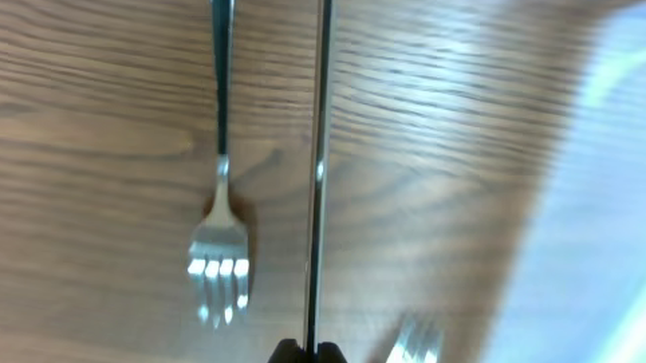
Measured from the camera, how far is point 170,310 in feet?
0.705

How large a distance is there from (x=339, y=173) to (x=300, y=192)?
0.020m

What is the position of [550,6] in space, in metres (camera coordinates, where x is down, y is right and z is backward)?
(-0.070, 0.091, -0.180)

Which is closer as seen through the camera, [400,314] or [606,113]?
[606,113]

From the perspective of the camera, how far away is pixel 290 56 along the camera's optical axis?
0.606 ft

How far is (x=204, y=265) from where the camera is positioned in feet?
0.684

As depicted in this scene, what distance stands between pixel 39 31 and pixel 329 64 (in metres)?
0.123

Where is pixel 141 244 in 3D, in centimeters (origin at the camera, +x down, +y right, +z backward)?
(3.0, -8.8, -20.6)

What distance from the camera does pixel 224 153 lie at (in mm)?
195

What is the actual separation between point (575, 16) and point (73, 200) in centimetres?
23.3

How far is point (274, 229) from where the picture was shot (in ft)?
0.668

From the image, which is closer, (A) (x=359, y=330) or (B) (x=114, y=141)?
(B) (x=114, y=141)

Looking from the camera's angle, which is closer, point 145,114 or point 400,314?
point 145,114

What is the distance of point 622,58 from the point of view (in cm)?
18.4

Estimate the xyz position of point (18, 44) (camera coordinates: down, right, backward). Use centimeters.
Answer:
(-5.8, -13.1, -18.4)

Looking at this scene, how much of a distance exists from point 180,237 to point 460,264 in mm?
134

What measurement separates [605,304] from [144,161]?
0.757 feet

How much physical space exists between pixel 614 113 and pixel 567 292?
86 millimetres

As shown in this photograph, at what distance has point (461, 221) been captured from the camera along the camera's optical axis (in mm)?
202

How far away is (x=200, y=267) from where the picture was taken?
0.685ft

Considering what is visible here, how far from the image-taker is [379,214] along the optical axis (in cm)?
20.2
